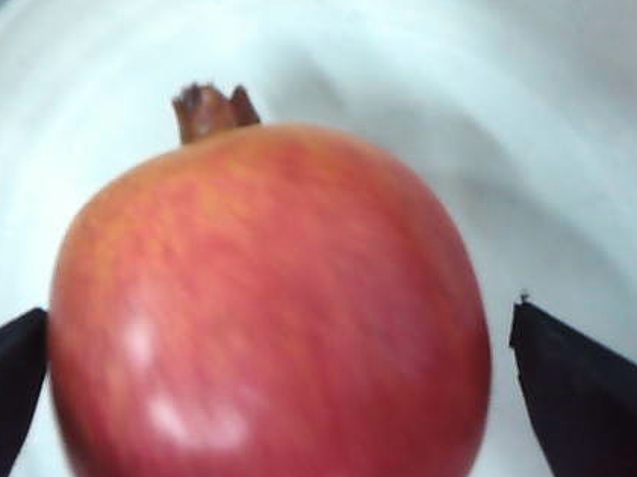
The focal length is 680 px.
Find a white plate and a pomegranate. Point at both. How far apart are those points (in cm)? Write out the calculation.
White plate: pixel (425, 14), depth ≈ 15.8 cm
Pomegranate: pixel (271, 355), depth ≈ 8.5 cm
Difference across the image ≈ 6.8 cm
Depth difference = 15.8 − 8.5 = 7.3 cm
Total distance = √(difference across the image² + depth difference²) = √(6.8² + 7.3²) = 10.0 cm
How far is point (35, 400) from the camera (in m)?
0.113
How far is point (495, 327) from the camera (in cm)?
15.0
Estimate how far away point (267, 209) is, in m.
0.093
